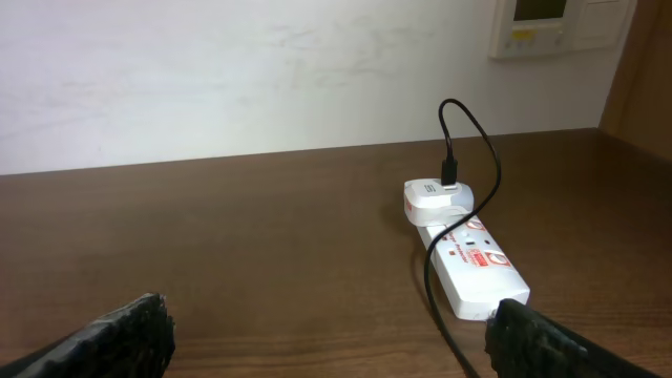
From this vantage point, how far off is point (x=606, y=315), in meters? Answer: About 0.285 m from the camera.
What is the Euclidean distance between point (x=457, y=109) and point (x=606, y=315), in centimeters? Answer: approx 40.5 cm
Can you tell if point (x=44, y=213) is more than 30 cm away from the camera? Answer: Yes
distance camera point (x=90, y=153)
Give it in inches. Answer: That's 23.6 in.
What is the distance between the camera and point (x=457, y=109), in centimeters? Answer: About 60.5 cm.
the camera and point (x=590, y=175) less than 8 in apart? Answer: No
